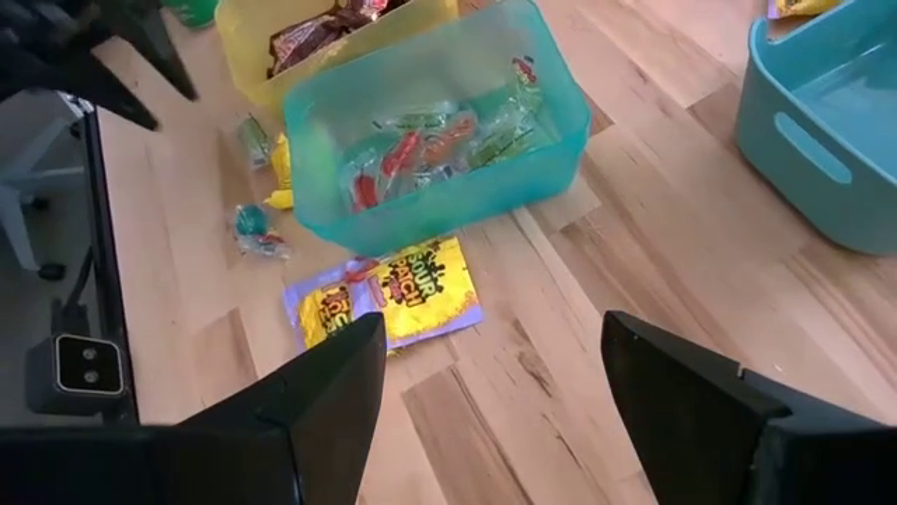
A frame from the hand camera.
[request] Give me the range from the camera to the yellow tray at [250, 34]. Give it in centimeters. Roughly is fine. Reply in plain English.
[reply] 40 centimetres from the camera.
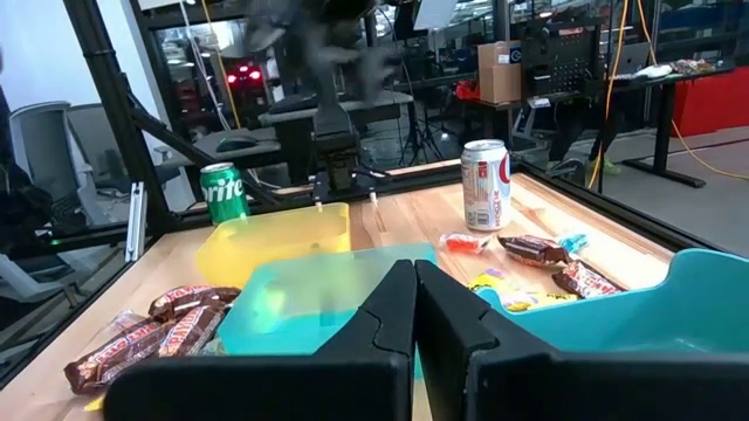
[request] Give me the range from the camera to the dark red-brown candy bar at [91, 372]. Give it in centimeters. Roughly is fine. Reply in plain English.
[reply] 33 centimetres from the camera.
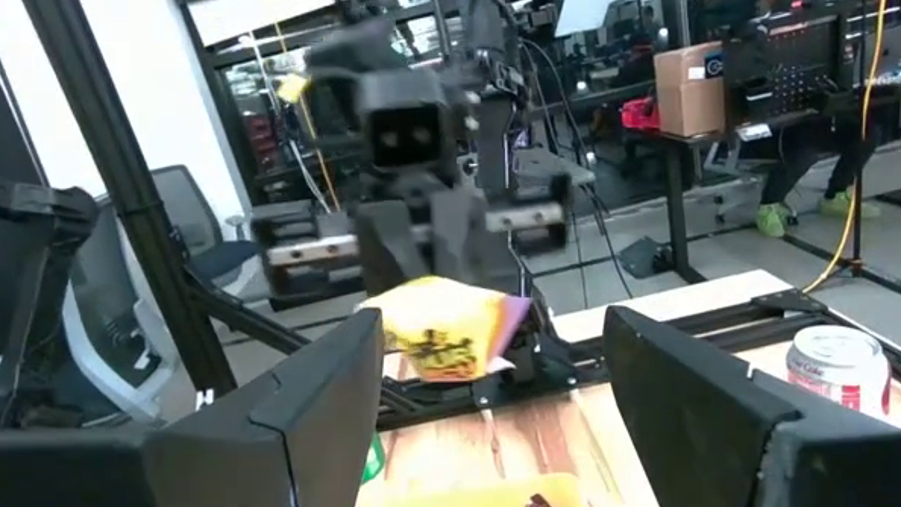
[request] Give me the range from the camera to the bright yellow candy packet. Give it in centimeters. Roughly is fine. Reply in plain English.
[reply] 19 centimetres from the camera.
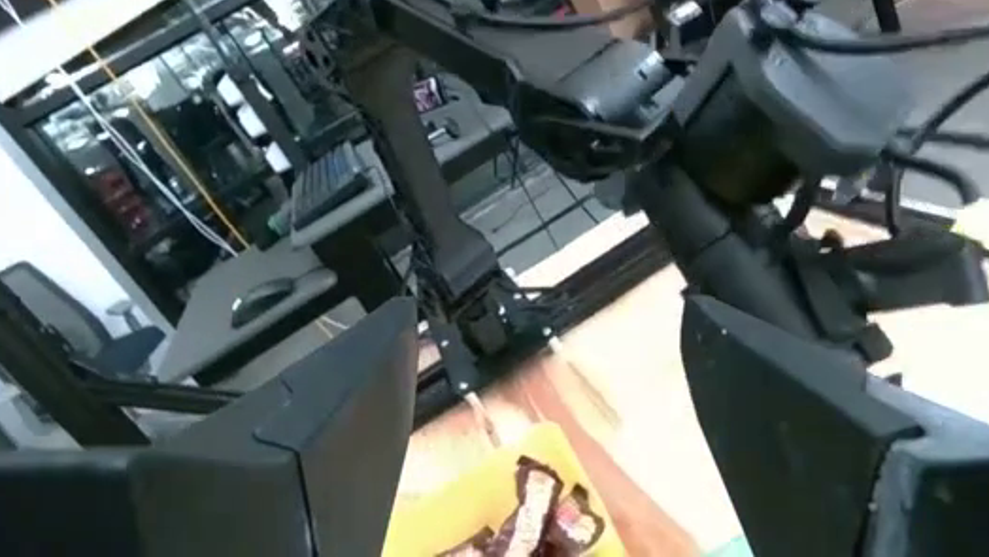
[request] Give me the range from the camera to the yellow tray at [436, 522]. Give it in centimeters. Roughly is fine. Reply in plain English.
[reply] 47 centimetres from the camera.
